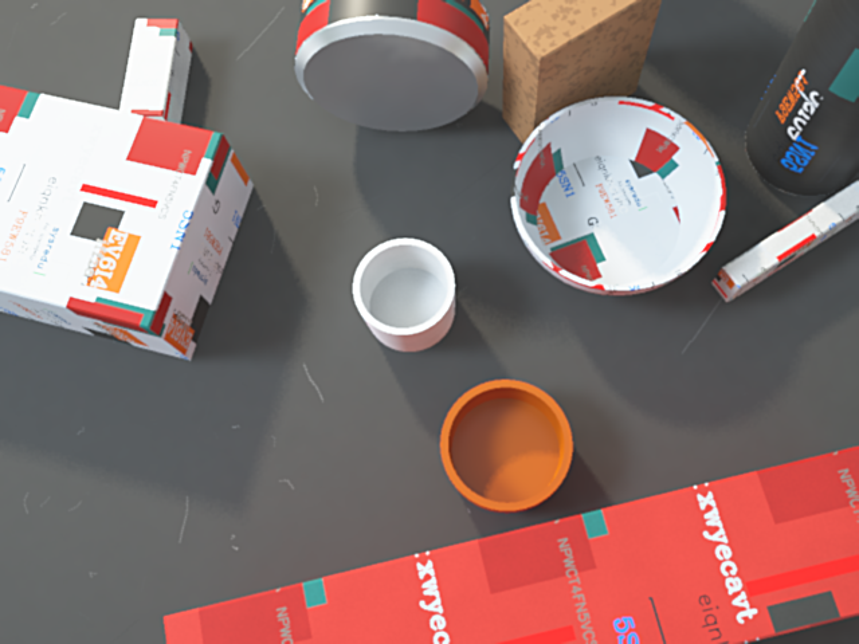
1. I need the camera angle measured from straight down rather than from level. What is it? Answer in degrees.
18
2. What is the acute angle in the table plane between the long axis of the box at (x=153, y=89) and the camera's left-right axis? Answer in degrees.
87
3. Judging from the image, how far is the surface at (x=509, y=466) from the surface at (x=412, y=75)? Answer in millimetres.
172
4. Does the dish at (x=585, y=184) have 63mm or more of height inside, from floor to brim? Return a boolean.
false
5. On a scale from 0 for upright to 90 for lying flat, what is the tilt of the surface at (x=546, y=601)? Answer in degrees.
90
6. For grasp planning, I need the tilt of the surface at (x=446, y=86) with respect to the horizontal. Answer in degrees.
90
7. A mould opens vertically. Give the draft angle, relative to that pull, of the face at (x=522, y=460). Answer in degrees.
90
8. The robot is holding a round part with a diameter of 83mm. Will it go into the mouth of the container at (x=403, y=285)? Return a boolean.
false
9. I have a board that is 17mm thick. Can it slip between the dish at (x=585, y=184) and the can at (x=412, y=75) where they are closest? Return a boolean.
true
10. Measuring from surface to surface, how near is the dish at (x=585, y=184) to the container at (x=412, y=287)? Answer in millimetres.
33
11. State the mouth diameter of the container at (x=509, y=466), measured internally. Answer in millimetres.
47
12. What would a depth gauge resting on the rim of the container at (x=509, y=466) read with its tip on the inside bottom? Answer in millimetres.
18
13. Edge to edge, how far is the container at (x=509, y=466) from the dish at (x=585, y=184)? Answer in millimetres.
45
